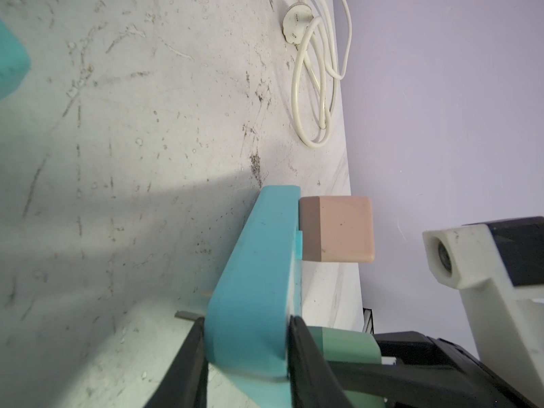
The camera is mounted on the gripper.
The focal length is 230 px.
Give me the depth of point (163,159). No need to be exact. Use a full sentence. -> The camera is separated from point (163,159) by 5 inches.
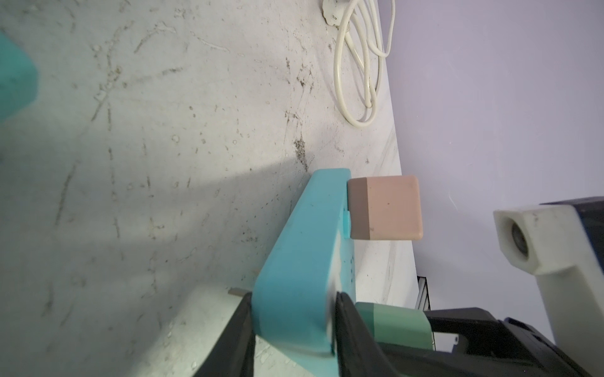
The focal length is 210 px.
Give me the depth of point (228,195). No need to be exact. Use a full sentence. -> The camera is separated from point (228,195) by 5 inches.
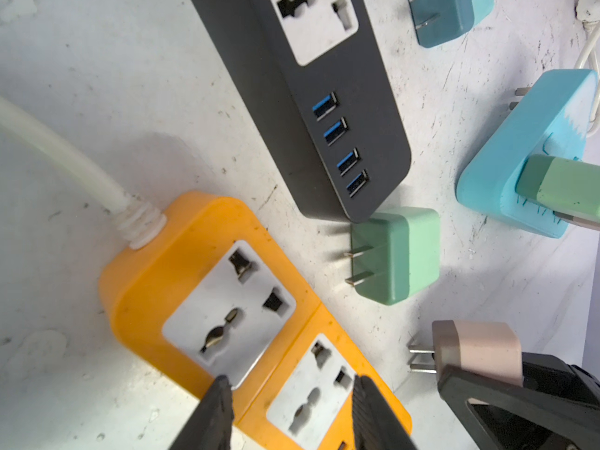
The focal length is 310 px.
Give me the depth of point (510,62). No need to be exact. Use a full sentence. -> The camera is separated from point (510,62) by 10 inches.
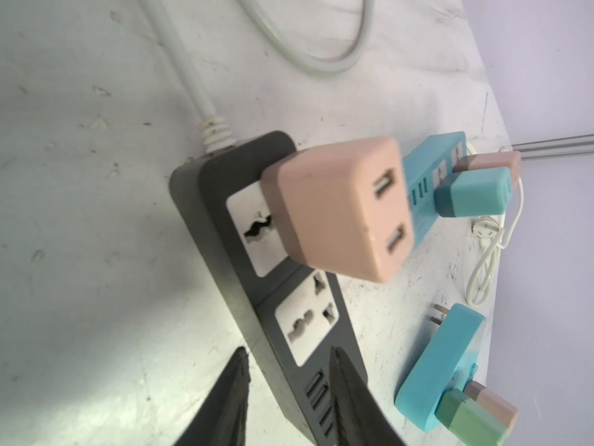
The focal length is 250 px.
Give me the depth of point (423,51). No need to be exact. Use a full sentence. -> The camera is separated from point (423,51) by 10 inches.
